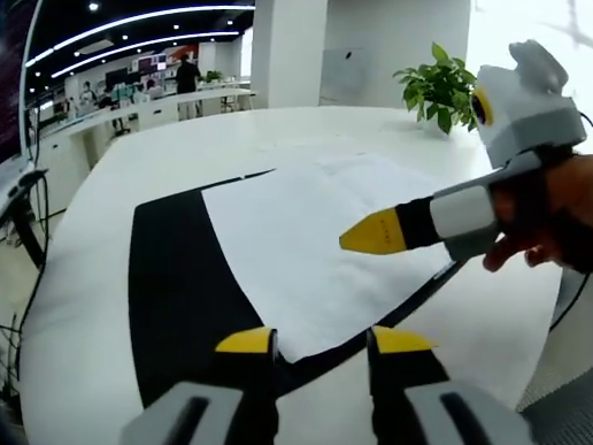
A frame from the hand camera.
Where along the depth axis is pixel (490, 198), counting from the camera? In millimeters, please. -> 85 mm from the camera.
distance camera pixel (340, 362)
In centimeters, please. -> Close to 14.8 cm.
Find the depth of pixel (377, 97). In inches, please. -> 108.8 in from the camera.
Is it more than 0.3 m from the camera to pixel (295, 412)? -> no
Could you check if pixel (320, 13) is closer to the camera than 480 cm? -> yes
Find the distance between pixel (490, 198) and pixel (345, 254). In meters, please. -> I'd say 0.160 m.
